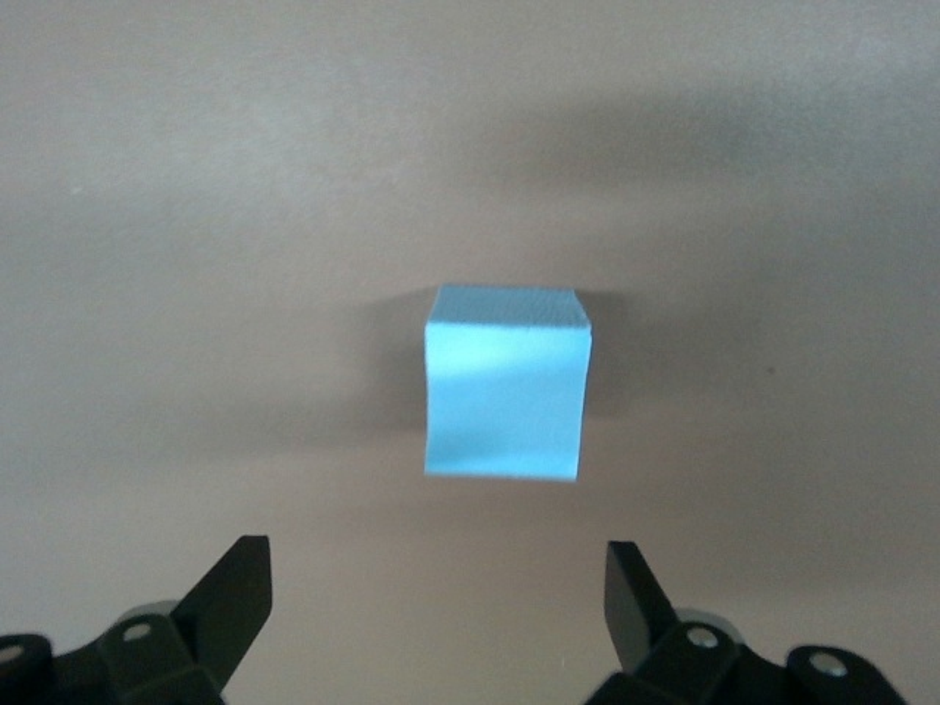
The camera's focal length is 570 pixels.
Q1. How wide is the blue block, so I know how far to open the claw (inches)? Reply in plain English.
A1. Roughly 2.2 inches.

Q2. what length is the blue block
Give it in inches. Reply in plain English.
A2. About 3.0 inches.

